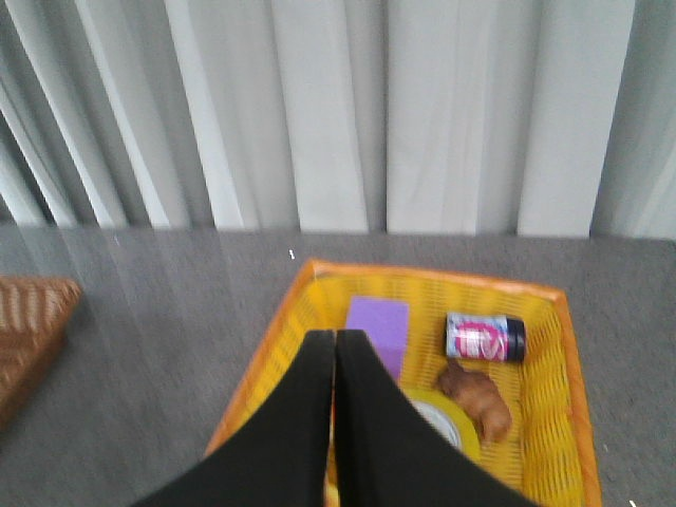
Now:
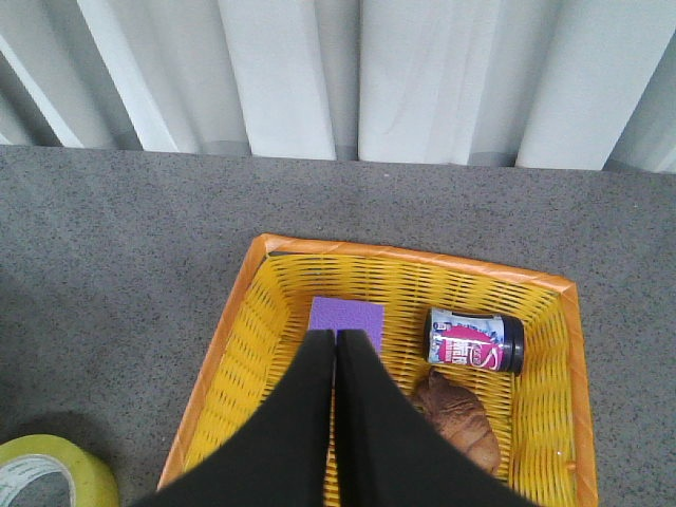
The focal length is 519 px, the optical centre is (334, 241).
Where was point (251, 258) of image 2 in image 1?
[301, 279]
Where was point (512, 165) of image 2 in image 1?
[513, 234]
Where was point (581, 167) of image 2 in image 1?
[570, 233]
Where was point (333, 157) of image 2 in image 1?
[366, 229]
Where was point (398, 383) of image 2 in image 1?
[423, 374]
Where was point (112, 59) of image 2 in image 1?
[207, 151]
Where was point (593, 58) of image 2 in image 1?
[557, 137]
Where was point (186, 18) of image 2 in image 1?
[262, 122]
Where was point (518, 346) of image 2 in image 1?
[520, 338]
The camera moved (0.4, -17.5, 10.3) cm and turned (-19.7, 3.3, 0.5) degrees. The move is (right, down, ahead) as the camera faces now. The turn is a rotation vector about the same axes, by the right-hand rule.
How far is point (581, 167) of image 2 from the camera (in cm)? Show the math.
Same point in image 1: (570, 233)
Lens distortion: small
Without the rotation = (570, 233) rotated by (19.7, -3.3, -0.5) degrees = (548, 47)
Parallax in y = 47 - 167 = -120 px
Pixels from centre = 47 - 241 = -194 px
Depth = (focal length * move down - pixels from centre * move ahead) / parallax = (519 * (-17.5) - (-194) * 10.3) / (-120) = (-9082.5 - (-1998.2)) / (-120) = -7084.3 / (-120) = 59.0 cm
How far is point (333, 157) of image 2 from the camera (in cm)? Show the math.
Same point in image 1: (366, 229)
Lens distortion: small
Without the rotation = (366, 229) rotated by (19.7, -3.3, -0.5) degrees = (336, 42)
Parallax in y = 42 - 157 = -115 px
Pixels from centre = 42 - 241 = -199 px
Depth = (focal length * move down - pixels from centre * move ahead) / parallax = (519 * (-17.5) - (-199) * 10.3) / (-115) = (-9082.5 - (-2049.7)) / (-115) = -7032.8 / (-115) = 61.2 cm
